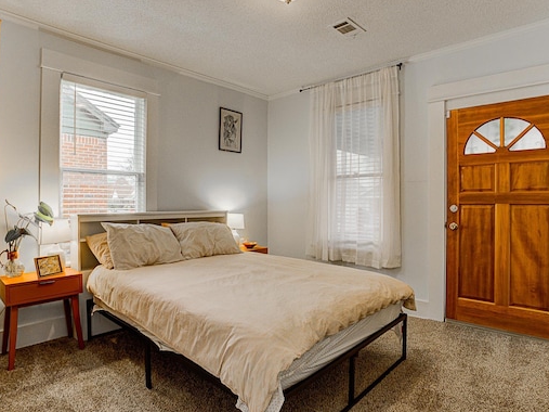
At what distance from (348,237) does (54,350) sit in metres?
3.05

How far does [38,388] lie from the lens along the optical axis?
2142 mm

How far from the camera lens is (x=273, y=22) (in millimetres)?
2847

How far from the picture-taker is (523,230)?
303cm

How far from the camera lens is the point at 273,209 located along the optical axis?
4.92 metres

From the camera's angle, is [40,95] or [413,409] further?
[40,95]

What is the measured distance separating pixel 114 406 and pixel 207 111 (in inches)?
125

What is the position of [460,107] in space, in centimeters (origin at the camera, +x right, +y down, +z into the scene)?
(179, -94, 334)

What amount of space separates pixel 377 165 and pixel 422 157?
1.57 feet

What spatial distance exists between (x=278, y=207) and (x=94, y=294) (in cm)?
267

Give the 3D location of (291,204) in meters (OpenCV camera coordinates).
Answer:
(0.23, -0.02, 4.72)

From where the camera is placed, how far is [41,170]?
2844 millimetres

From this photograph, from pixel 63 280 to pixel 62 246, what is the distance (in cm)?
55

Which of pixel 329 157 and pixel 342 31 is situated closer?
pixel 342 31

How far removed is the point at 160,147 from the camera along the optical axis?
3.69 meters

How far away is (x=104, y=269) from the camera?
276 cm

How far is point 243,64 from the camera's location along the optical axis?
3.76 m

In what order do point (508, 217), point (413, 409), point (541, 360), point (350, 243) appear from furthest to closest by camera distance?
point (350, 243) → point (508, 217) → point (541, 360) → point (413, 409)

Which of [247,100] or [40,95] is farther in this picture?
[247,100]

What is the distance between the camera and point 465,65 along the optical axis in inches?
130

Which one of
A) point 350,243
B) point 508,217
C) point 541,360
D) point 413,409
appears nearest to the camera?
point 413,409

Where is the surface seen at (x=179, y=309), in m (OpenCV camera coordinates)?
(-0.53, 0.57, 1.89)

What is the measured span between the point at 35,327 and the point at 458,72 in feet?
14.5
